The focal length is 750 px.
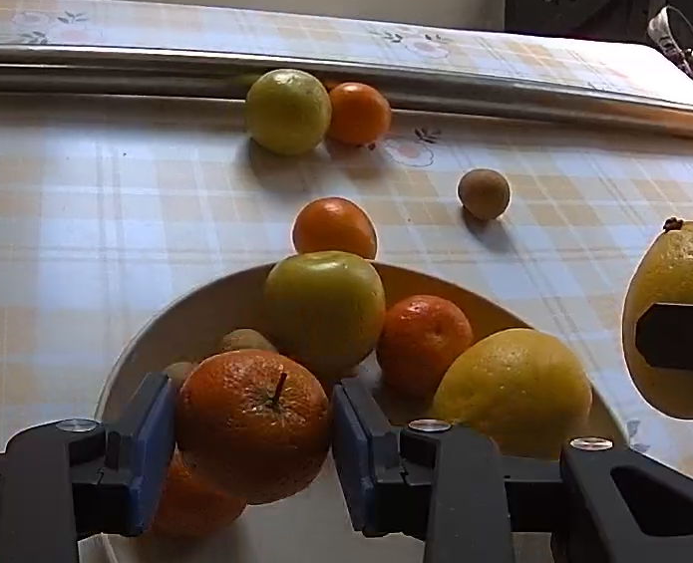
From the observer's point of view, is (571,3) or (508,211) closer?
(508,211)

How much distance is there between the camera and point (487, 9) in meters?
1.72

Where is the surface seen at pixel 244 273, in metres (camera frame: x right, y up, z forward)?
(-0.039, 0.003, 0.288)

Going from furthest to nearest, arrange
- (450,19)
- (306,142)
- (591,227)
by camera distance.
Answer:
(450,19) → (591,227) → (306,142)

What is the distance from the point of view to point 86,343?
0.28 m

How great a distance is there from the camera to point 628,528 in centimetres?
7.7

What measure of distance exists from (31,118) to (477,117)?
0.29 metres

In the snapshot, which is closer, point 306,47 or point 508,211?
point 508,211

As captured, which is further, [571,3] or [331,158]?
[571,3]

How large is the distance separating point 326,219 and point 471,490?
245mm

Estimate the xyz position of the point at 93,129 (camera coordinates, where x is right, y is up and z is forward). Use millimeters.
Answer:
(-136, 82, 379)

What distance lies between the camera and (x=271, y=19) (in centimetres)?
54.9

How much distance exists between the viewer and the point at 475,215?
1.349 feet

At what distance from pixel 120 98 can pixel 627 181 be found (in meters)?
0.34

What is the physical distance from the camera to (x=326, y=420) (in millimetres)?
143

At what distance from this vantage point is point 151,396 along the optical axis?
0.438 ft

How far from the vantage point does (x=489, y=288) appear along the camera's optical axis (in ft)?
1.22

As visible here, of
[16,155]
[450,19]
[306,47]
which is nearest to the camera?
[16,155]

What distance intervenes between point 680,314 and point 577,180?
0.947ft

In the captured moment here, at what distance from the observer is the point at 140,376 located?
0.25m

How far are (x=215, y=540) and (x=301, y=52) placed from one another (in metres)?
0.38

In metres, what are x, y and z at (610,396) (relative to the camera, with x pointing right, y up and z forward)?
(0.125, -0.055, 0.335)

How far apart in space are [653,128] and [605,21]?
85.7 cm
